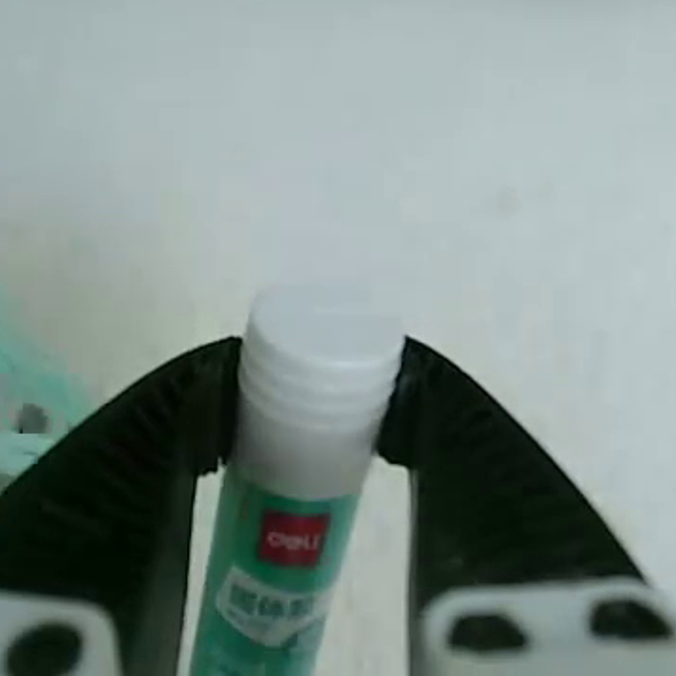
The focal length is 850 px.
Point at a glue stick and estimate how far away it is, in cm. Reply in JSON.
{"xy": [320, 355], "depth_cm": 12.0}
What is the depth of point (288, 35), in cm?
41.7
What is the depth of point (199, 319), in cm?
36.2
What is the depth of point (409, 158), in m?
0.383
